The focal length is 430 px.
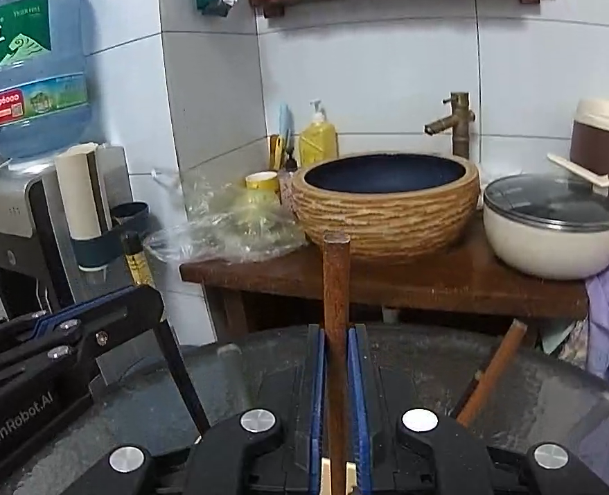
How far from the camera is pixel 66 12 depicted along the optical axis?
692mm

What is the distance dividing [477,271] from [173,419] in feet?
1.823

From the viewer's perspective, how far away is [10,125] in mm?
700

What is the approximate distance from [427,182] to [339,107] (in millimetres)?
339

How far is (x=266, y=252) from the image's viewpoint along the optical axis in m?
0.868

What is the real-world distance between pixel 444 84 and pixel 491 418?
32.36 inches

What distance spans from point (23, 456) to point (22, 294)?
1052 mm

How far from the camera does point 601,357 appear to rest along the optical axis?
0.572 metres

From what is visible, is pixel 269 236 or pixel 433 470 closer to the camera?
pixel 433 470

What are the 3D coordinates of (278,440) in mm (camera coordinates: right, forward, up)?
(-6, 78, -38)

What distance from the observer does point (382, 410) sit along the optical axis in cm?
8.6

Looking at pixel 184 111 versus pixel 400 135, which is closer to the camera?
pixel 184 111

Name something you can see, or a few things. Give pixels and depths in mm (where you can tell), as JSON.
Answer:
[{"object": "water bottle", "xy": [33, 63]}, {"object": "brown chopstick", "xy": [335, 305], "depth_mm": 116}]

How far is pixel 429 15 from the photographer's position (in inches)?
35.71

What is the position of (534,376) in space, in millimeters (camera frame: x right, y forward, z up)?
(286, 464, -166)

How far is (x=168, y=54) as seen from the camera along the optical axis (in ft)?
2.574

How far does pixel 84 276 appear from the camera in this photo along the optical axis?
0.811m

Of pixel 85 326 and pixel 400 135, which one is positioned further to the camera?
pixel 400 135
